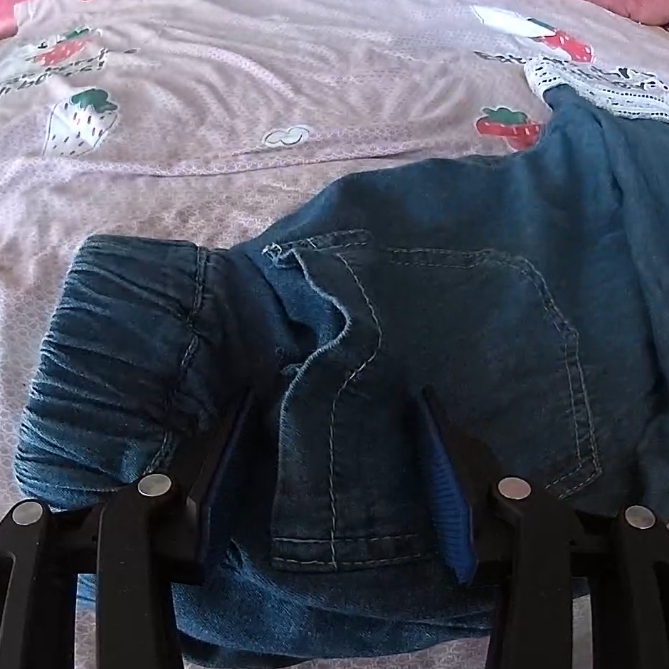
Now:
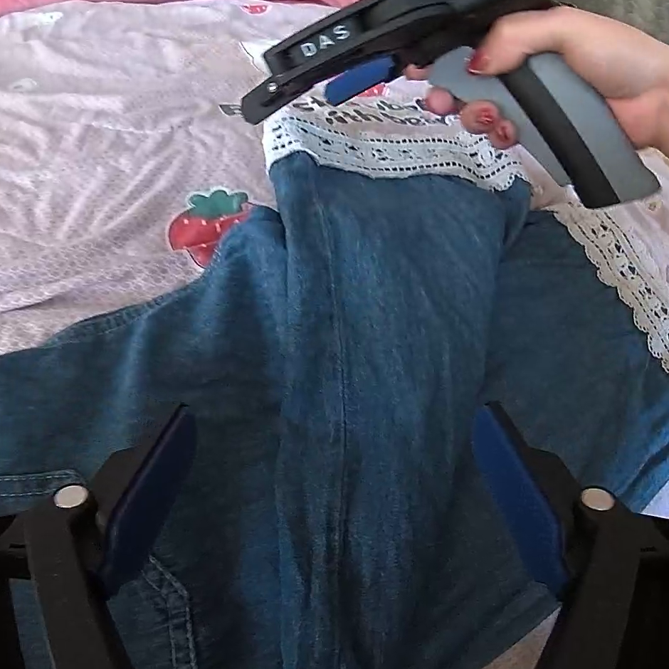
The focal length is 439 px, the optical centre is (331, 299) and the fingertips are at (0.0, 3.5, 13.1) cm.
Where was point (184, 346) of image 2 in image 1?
[550, 180]
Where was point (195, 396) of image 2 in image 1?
[561, 214]
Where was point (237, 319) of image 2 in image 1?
[572, 171]
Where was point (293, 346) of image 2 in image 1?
[629, 184]
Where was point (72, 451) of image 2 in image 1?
[488, 237]
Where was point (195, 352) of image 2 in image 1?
[556, 185]
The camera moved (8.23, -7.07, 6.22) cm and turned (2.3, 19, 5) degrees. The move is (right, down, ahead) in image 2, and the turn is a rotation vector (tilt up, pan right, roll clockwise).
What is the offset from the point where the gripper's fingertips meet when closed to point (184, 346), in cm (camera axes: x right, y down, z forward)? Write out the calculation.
In image 1: (550, 180)
Lens distortion: too large to triangulate
Depth by eye ≈ 14.6 cm
Right of the camera ≈ -5.1 cm
Down from the camera ≈ 1.6 cm
Offset = (right, down, depth) - fingertips = (-5.1, 1.6, 14.6) - (0.0, 3.5, 13.1) = (-5.1, -1.9, 1.5) cm
Between the fingers? no
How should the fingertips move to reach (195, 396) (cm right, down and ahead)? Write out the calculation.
In image 1: (561, 214)
Lens distortion: too large to triangulate
Depth by eye ≈ 13.8 cm
Right of the camera ≈ -4.5 cm
Down from the camera ≈ 3.2 cm
Offset = (right, down, depth) - fingertips = (-4.5, 3.2, 13.8) - (0.0, 3.5, 13.1) = (-4.5, -0.3, 0.7) cm
Between the fingers? maybe
